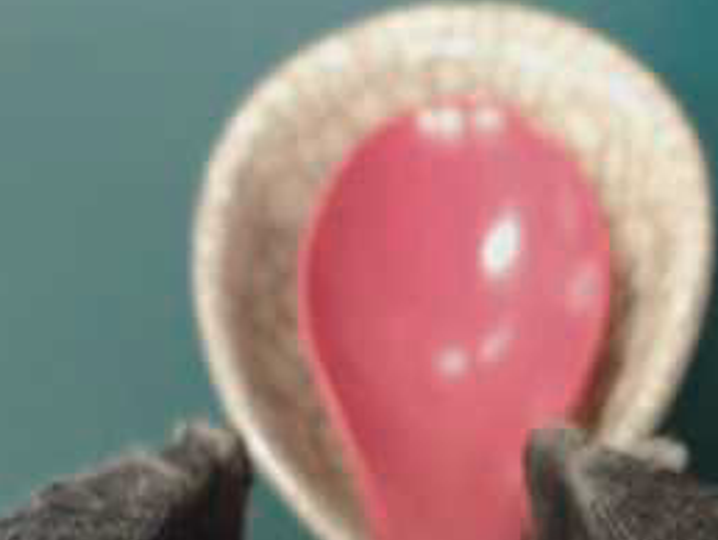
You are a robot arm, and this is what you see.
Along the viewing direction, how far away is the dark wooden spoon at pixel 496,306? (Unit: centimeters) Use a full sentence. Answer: I can't find the dark wooden spoon in this picture.
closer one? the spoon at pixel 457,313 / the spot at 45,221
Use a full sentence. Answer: Of the spoon at pixel 457,313 and the spot at 45,221, nearest the camera position is the spoon at pixel 457,313.
